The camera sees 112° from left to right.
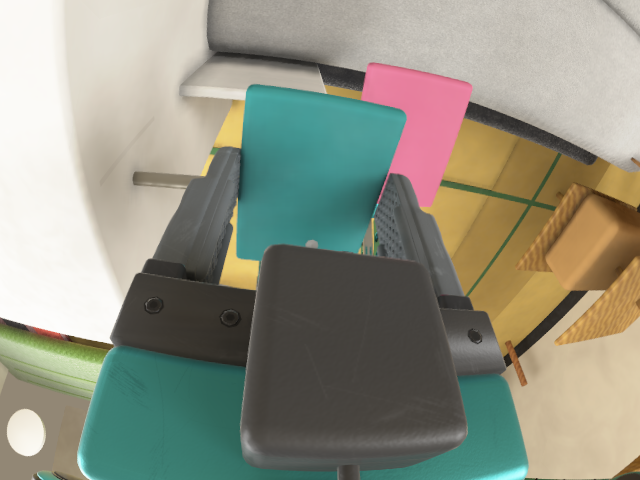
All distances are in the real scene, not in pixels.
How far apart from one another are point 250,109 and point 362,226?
84mm

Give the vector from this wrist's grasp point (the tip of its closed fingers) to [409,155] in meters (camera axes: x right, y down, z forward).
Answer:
(0.064, -0.029, 0.052)

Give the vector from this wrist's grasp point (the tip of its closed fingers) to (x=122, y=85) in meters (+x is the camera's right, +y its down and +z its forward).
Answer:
(-0.179, -0.116, 0.086)

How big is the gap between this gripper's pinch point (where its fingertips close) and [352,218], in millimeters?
29

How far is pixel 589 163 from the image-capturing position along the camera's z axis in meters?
1.020

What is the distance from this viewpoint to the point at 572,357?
1955 mm

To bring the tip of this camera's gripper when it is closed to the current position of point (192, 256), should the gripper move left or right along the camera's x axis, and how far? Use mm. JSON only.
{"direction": "left", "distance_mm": 33}

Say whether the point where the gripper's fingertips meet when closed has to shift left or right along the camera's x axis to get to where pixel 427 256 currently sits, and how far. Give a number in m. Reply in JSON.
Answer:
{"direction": "right", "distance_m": 0.042}

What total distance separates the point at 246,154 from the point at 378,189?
0.065 meters

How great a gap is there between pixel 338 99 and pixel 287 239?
8.0 centimetres

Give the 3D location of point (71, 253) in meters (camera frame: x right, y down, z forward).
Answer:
(-0.242, 0.013, 0.254)

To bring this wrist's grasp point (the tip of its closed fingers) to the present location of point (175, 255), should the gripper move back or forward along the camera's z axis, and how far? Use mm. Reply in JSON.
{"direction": "back", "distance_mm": 68}

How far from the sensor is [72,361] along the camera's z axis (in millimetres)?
1942

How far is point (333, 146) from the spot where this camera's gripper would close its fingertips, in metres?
0.024

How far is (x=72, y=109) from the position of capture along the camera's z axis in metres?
0.172

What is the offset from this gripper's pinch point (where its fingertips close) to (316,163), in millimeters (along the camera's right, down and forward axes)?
(2, -7, -11)

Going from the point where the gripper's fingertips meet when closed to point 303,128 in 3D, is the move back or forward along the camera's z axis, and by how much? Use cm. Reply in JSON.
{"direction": "back", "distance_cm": 2.3}

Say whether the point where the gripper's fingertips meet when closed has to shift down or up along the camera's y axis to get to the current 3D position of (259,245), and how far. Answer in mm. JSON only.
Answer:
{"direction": "down", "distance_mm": 30}

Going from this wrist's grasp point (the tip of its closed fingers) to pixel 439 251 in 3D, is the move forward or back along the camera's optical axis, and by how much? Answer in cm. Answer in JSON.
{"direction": "back", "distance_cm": 4.2}

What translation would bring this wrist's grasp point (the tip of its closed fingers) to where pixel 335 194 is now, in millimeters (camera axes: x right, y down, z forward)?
(11, 5, 1)
